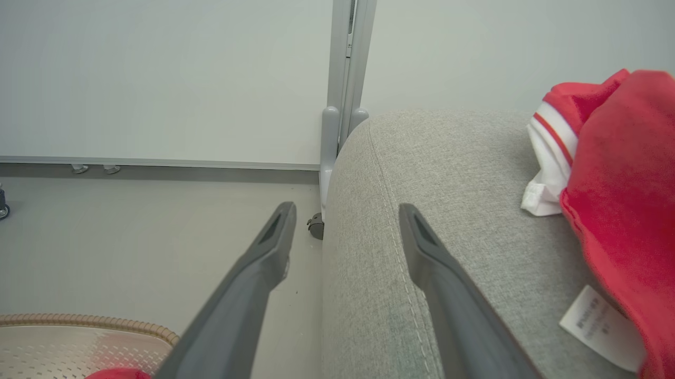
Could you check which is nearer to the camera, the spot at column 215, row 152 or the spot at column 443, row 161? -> spot at column 443, row 161
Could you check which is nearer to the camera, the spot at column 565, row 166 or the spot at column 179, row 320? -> spot at column 565, row 166
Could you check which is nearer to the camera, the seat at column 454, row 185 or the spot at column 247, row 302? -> spot at column 247, row 302
